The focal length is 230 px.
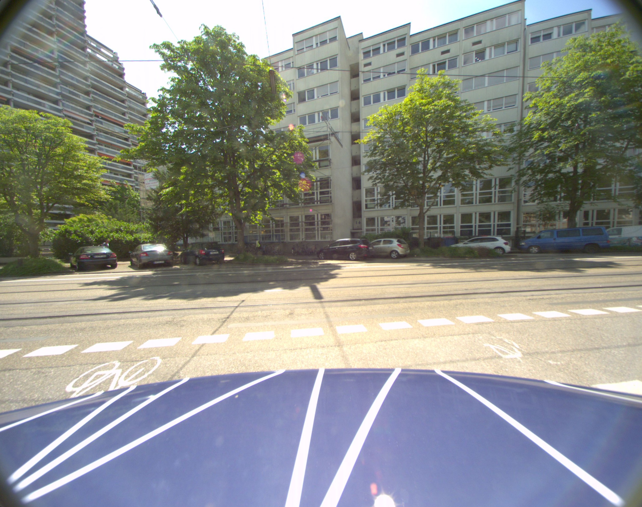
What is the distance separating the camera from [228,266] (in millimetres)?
14507

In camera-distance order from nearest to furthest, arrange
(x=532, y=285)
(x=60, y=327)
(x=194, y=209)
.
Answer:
1. (x=60, y=327)
2. (x=532, y=285)
3. (x=194, y=209)

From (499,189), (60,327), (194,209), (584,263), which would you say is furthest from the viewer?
(499,189)

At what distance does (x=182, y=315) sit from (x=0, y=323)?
3.74 meters

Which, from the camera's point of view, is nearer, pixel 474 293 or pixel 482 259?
pixel 474 293

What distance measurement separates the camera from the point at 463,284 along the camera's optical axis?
7.16m

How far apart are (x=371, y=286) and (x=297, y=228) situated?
724 inches

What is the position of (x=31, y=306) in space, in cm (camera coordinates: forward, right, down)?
(601, -776, 133)

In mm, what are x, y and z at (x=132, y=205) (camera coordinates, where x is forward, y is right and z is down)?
(43189, -36442, -9593)

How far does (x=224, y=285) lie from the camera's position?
7.99m

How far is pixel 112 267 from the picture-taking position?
46.8 feet

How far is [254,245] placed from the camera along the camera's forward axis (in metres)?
22.6

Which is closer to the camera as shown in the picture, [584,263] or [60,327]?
[60,327]

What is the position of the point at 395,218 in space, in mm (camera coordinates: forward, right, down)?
(27653, 8934, -4641)

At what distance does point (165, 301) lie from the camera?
6.08 metres

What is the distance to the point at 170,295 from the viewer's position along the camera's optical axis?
668 cm

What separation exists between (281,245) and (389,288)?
58.6 feet

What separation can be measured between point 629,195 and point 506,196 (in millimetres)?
9387

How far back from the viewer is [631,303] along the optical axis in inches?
189

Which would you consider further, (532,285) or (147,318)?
(532,285)

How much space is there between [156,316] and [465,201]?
3499 cm

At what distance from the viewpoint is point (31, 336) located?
4006mm

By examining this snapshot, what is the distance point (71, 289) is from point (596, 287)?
16.8 meters
